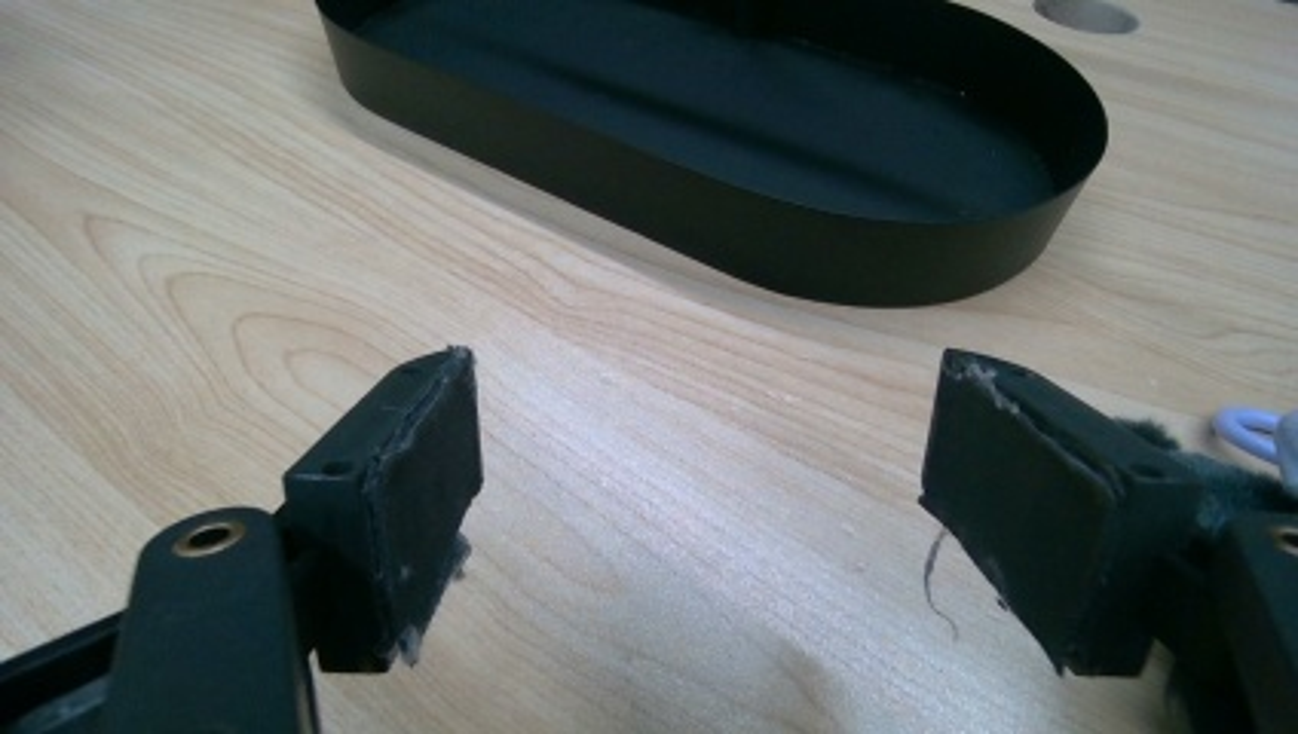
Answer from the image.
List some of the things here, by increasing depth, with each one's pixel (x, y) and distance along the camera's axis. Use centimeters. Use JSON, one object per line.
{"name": "light purple cord", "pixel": [1253, 429], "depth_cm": 15.8}
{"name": "black oval tray", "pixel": [916, 151], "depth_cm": 23.9}

